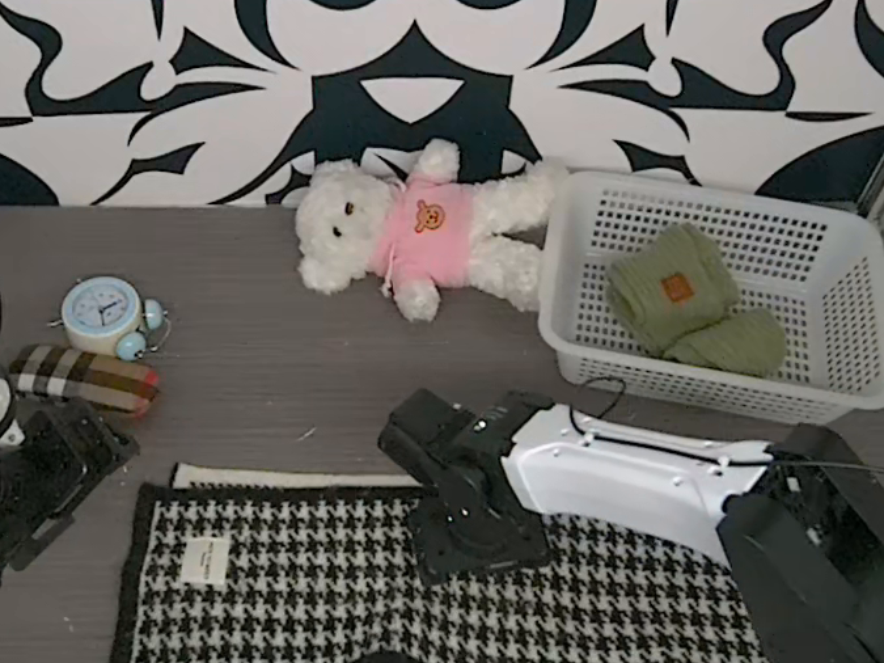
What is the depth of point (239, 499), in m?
0.963
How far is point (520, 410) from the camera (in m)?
0.702
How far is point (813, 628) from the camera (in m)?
0.503
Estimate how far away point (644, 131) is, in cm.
118.1
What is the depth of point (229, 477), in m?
0.988
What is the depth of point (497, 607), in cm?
90.1
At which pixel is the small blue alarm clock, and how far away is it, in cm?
(97, 312), 106.5 cm
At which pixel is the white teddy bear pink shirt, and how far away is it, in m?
(426, 229), 1.093 m
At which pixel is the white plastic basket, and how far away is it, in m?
(769, 304), 1.126 m
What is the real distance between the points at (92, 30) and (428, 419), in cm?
59.9
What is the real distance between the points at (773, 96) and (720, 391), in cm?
37.6
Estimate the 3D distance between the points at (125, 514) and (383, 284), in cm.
37.2
